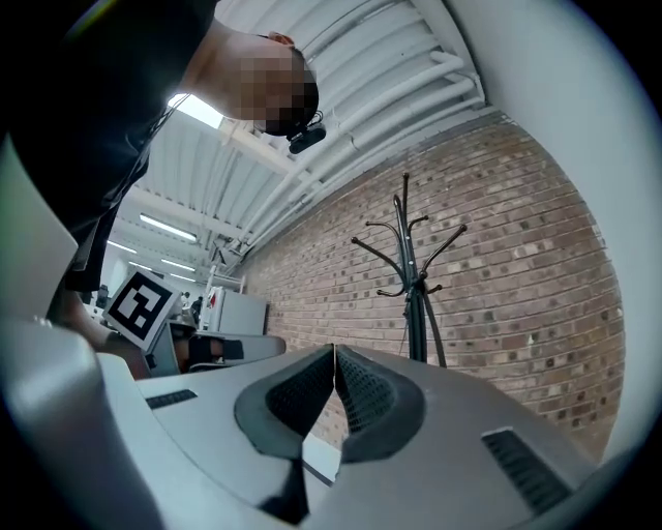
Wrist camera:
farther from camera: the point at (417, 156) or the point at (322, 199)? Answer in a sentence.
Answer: My answer is the point at (322, 199).
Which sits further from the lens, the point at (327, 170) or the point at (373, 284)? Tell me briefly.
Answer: Looks like the point at (327, 170).
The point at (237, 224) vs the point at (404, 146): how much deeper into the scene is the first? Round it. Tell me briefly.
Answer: Estimated 169 cm.
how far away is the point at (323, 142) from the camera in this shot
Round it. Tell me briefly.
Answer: 103 cm.
